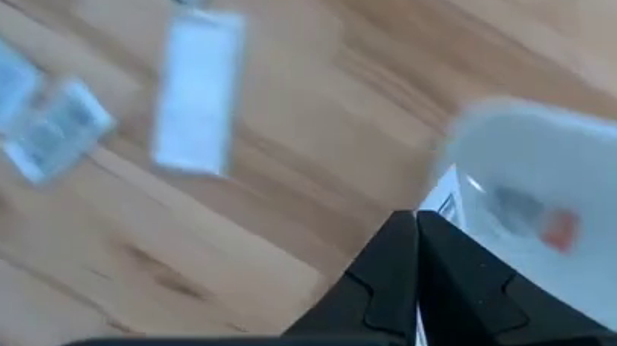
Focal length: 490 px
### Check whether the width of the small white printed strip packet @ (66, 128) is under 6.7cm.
yes

